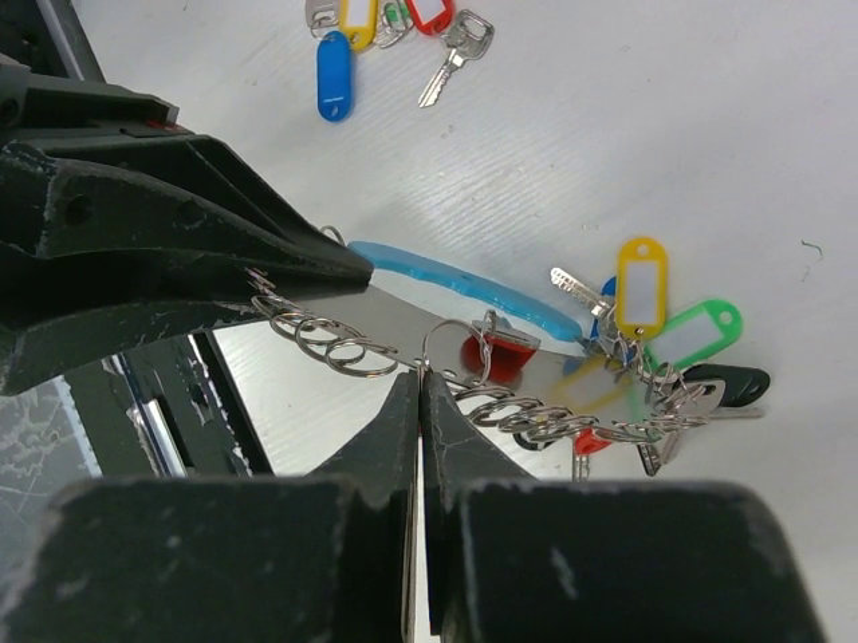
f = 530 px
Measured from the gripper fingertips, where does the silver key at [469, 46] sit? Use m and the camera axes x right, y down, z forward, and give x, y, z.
(0.023, -0.160, 0.120)
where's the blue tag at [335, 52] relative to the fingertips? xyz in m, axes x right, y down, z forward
(-0.050, -0.166, 0.138)
